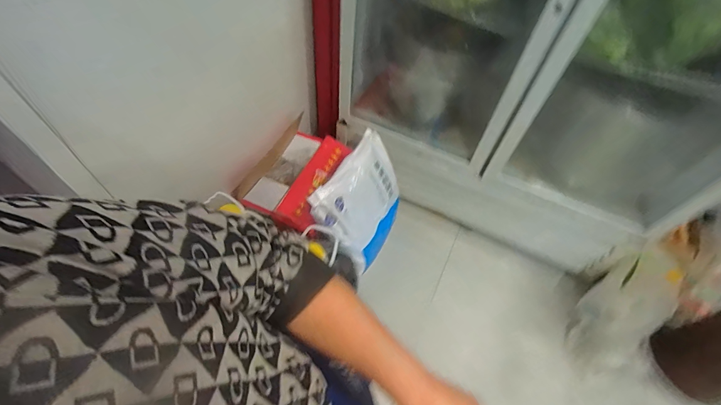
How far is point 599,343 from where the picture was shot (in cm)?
127.0

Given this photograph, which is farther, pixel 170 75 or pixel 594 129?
pixel 594 129

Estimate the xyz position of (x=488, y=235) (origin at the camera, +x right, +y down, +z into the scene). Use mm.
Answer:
(555, 144, 1520)

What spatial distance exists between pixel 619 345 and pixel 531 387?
354 mm

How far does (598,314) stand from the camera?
1.265 m

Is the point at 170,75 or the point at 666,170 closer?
the point at 170,75

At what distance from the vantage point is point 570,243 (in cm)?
134.3

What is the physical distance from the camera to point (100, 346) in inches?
5.99

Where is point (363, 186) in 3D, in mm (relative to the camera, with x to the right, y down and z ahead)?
(8, -53, 1163)

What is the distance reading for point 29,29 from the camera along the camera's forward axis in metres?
0.607

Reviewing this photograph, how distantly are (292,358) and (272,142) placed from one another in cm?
104.8

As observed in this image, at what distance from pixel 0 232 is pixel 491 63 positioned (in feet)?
5.161

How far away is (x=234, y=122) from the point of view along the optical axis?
39.44 inches

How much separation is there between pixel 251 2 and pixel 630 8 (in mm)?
939

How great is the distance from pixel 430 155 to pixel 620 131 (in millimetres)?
607

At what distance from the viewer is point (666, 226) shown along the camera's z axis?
3.566 feet

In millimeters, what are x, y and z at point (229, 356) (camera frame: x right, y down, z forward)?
(-80, 95, 216)

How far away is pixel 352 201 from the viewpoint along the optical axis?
115.5cm

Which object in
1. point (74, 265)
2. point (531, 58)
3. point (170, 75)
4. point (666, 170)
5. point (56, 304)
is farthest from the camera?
point (666, 170)

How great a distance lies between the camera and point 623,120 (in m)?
1.082

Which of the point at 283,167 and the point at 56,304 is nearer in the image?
the point at 56,304

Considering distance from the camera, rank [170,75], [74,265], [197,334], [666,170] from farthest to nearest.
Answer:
1. [666,170]
2. [170,75]
3. [197,334]
4. [74,265]

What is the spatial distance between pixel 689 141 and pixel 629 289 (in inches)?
20.15
